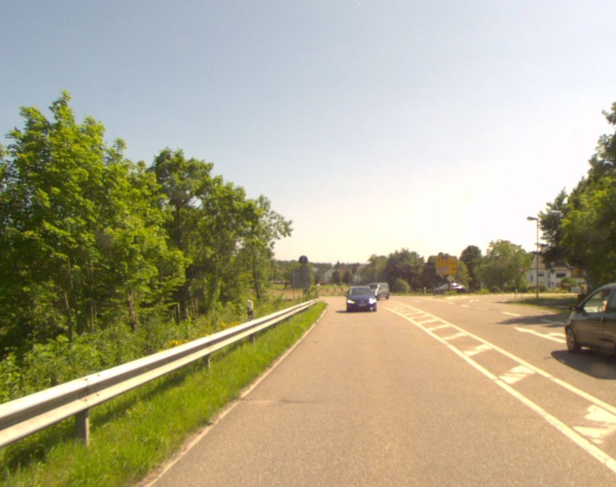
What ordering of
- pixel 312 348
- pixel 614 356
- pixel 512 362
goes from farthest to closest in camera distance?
pixel 312 348 > pixel 512 362 > pixel 614 356

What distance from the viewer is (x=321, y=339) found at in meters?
15.8

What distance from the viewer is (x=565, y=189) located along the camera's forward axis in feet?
143

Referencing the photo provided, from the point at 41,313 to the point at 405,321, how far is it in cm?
1289

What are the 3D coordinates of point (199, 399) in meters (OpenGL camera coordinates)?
(-1.40, -2.13, -7.11)

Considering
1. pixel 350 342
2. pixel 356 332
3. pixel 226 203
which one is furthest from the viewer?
pixel 226 203

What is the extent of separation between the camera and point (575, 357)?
9.75 meters

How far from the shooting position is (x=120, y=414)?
6491 millimetres

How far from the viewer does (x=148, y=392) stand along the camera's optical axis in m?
6.18

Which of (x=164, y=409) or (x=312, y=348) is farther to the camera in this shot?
(x=312, y=348)

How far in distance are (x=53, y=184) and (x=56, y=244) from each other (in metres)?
1.98

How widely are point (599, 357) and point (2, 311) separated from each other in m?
18.4

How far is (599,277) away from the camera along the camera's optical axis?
130 ft

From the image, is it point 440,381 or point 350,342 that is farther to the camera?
point 350,342

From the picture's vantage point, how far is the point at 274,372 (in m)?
10.1

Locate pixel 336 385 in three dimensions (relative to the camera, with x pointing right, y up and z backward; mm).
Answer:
(538, -2380, -8527)

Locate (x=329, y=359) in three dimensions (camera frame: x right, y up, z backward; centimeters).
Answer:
(56, -262, -1155)

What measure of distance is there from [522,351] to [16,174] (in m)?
18.2

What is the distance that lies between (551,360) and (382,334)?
7026 millimetres

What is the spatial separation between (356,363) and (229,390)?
3.41 m

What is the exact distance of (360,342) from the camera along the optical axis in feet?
48.0

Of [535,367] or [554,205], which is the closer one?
[535,367]

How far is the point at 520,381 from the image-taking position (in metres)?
7.77
